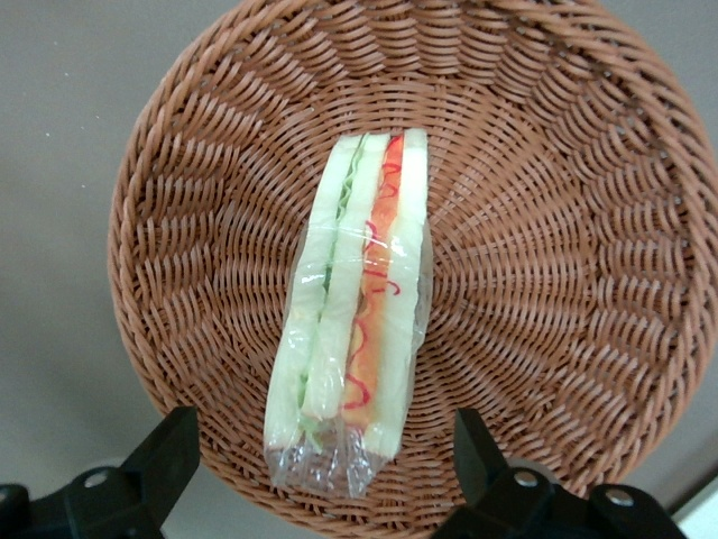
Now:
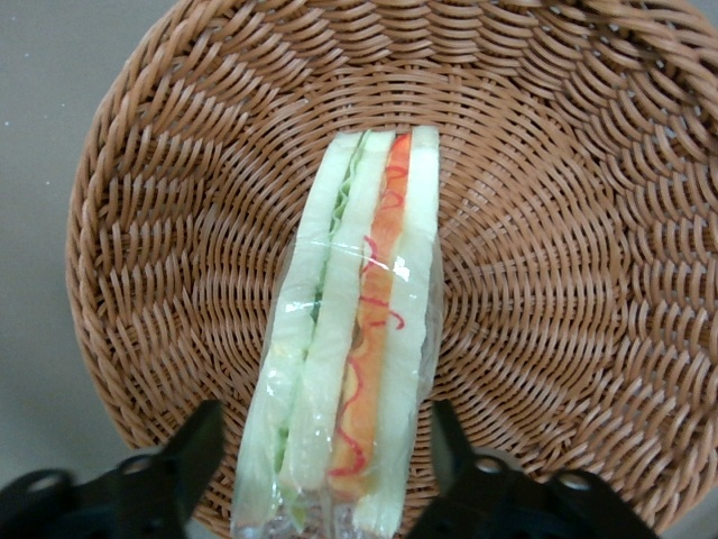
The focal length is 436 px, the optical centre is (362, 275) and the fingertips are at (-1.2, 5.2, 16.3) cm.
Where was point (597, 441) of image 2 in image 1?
[573, 402]
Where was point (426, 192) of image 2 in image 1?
[417, 184]
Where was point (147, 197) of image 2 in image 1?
[176, 194]
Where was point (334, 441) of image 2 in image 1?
[345, 382]
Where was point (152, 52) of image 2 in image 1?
[184, 71]
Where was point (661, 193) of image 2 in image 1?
[618, 182]
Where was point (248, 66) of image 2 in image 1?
[263, 81]
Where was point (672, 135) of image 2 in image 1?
[622, 132]
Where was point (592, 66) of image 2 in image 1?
[554, 76]
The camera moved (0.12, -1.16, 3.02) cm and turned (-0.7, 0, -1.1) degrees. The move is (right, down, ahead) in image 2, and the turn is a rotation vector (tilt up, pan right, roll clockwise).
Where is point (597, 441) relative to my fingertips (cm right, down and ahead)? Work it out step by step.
Same point in image 1: (573, 402)
Lens distortion: small
With the camera's turn undone = (573, 402) rotated by (0.7, 0, 1.1) degrees = (570, 400)
Parallax in y = 400 - 441 = -41 px
Pixels from centre = 400 - 275 = 125 px
Depth = (focal length * move down - pixels from centre * move ahead) / parallax = (436 * (-1.16) - 125 * 3.02) / (-41) = (-505.76 - 377.5) / (-41) = -883.26 / (-41) = 21.5 cm
Right of the camera ≈ 11.7 cm
Down from the camera ≈ 8.3 cm
Offset = (right, down, depth) - fingertips = (11.7, 8.3, 21.5) - (-1.2, 5.2, 16.3) = (12.9, 3.1, 5.2) cm
Would the fingertips close on that exact spot? no
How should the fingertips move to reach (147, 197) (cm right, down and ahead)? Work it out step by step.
Same point in image 1: (176, 194)
Lens distortion: small
With the camera's turn undone = (176, 194) rotated by (0.7, 0, 1.1) degrees = (177, 185)
Parallax in x = 177 - 147 = 30 px
Pixels from centre = 177 - 362 = -185 px
Depth = (focal length * move right - pixels from centre * move ahead) / parallax = (436 * 0.12 - (-185) * 3.02) / 30 = (52.32 - (-558.7)) / 30 = 611.02 / 30 = 20.4 cm
Right of the camera = (x - centre x) * depth / focal length = (147 - 362) * 20.4 / 436 = -10.1 cm
Down from the camera = (y - centre y) * depth / focal length = (197 - 275) * 20.4 / 436 = -3.6 cm
Offset = (right, down, depth) - fingertips = (-10.1, -3.6, 20.4) - (-1.2, 5.2, 16.3) = (-8.9, -8.8, 4.1) cm
Would the fingertips close on that exact spot? no
